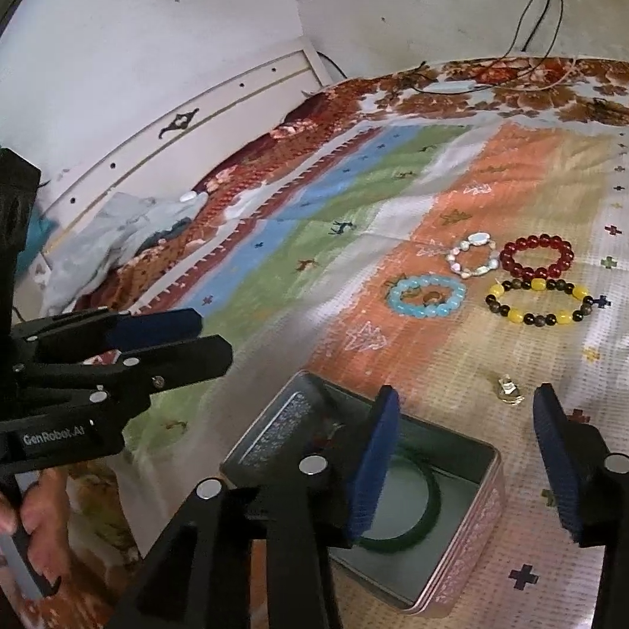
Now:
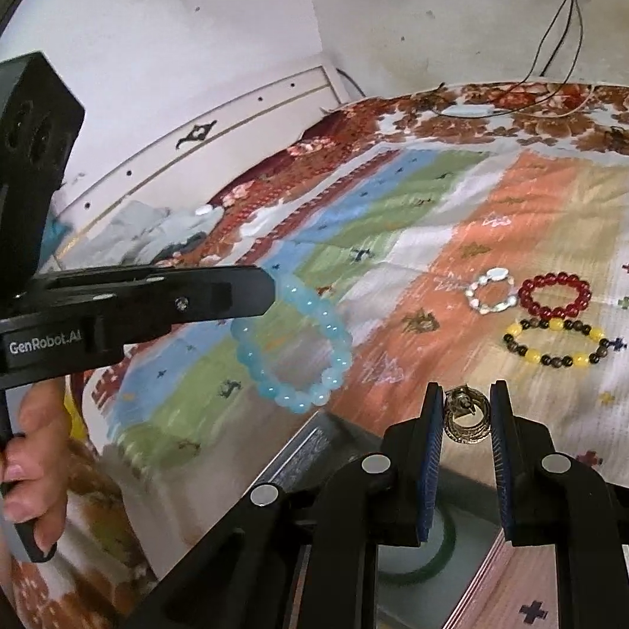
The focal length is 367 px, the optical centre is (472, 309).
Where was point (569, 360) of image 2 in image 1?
[552, 318]
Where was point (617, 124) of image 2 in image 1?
[599, 95]
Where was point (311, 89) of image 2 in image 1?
[292, 73]
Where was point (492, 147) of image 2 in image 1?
[473, 121]
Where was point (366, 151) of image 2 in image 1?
[348, 130]
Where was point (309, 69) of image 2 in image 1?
[290, 53]
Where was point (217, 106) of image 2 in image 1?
[198, 93]
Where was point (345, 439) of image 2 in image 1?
[327, 403]
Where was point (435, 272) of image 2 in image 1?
[416, 240]
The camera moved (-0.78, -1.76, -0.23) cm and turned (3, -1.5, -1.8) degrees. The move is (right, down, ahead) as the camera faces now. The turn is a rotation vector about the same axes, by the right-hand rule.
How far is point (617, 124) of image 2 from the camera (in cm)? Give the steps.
In image 1: (599, 95)
Lens distortion: too large to triangulate
Estimated depth: about 74.2 cm
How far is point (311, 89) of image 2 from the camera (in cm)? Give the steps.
In image 1: (292, 73)
Lens distortion: too large to triangulate
Estimated depth: about 103.4 cm
